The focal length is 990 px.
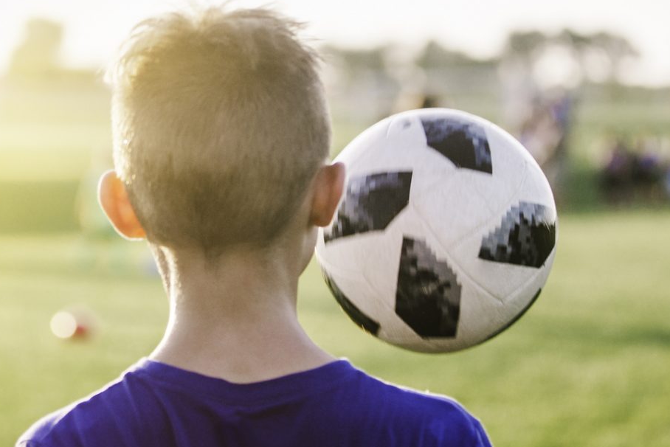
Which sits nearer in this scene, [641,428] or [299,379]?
[299,379]

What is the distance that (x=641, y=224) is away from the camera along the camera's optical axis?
22950 millimetres

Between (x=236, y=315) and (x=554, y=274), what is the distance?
13.1 metres

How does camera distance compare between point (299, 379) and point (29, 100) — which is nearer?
point (299, 379)

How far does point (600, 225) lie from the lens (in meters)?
22.9

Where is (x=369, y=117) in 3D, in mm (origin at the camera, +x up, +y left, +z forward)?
(3686, -1217, 35111)

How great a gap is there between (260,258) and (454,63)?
5442 centimetres

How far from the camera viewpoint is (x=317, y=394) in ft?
4.60

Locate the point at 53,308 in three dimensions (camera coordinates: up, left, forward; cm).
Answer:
(-104, 341, 1212)

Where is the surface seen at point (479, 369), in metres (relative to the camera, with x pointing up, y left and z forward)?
(-1.27, -1.26, 8.60)

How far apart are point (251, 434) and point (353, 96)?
4188 cm

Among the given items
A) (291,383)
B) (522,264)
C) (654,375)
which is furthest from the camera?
(654,375)

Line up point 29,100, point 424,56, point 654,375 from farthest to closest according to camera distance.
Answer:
point 424,56 → point 29,100 → point 654,375

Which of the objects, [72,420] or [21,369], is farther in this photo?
[21,369]

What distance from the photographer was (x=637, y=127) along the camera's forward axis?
42.4m

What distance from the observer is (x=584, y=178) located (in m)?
32.5

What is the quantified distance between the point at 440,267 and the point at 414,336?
17 cm

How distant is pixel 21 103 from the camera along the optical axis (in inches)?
1252

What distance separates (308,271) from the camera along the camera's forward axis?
1711cm

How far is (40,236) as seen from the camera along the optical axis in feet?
74.5

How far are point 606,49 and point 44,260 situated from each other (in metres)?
69.5

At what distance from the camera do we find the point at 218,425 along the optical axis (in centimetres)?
140

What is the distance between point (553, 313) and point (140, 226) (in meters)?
10.3
